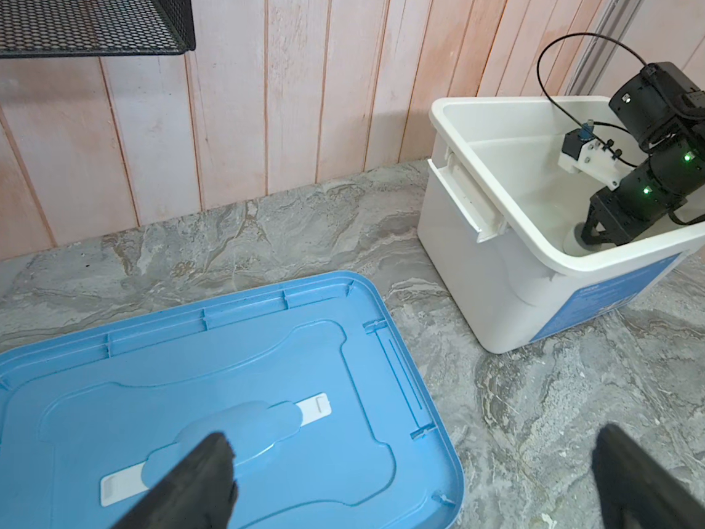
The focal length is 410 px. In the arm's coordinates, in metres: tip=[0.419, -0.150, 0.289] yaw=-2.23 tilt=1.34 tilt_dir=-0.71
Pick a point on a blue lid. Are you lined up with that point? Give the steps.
Blue lid: at (278, 365)
Going straight down, the gripper lands: below the picture
Error right in the picture: about -0.063 m
Error up in the picture: about 0.168 m
Picture right, in the arm's axes = (cos(yaw), sin(yaw)) = (cos(-2.23), sin(-2.23)) = (-0.612, -0.790)
Picture up, in the arm's axes = (-sin(yaw), cos(yaw)) = (0.790, -0.612)
Move = error right * picture right + error up * picture up = -0.063 * (-0.612, -0.790) + 0.168 * (0.790, -0.612) = (0.171, -0.053) m
New position = tip + move = (0.419, -0.150) + (0.171, -0.053) = (0.590, -0.203) m
Length of the move = sqrt(0.171^2 + (-0.053)^2) = 0.179 m
Lined up (within 0.02 m)? 0.179 >= 0.02, so no
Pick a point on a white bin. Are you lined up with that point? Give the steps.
White bin: at (504, 204)
Going straight down, the gripper lands: below the picture
Error right in the picture: about 0.105 m
Error up in the picture: about 0.230 m
Picture right, in the arm's axes = (cos(yaw), sin(yaw)) = (cos(-2.23), sin(-2.23)) = (-0.612, -0.790)
Picture up, in the arm's axes = (-sin(yaw), cos(yaw)) = (0.790, -0.612)
Move = error right * picture right + error up * picture up = 0.105 * (-0.612, -0.790) + 0.230 * (0.790, -0.612) = (0.117, -0.224) m
New position = tip + move = (0.419, -0.150) + (0.117, -0.224) = (0.536, -0.374) m
Length of the move = sqrt(0.117^2 + (-0.224)^2) = 0.253 m
Lined up (within 0.02 m)? 0.253 >= 0.02, so no
